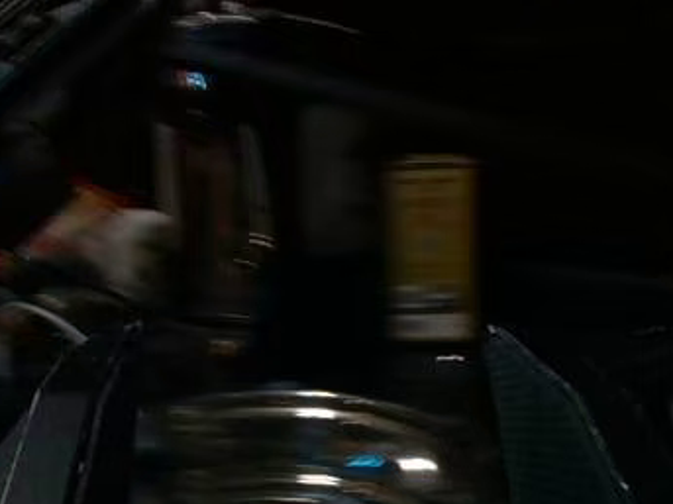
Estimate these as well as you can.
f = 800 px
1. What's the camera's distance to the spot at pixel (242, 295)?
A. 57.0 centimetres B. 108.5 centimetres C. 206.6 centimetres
A.
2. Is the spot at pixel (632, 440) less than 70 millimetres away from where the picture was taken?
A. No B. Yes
A.
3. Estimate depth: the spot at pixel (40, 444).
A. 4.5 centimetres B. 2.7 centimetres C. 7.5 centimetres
C.
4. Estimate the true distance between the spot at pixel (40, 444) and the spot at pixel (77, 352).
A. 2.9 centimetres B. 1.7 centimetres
B.
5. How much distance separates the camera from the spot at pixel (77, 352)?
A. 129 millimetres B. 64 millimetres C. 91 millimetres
C.
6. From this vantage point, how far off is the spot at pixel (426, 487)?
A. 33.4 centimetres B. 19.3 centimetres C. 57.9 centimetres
A.
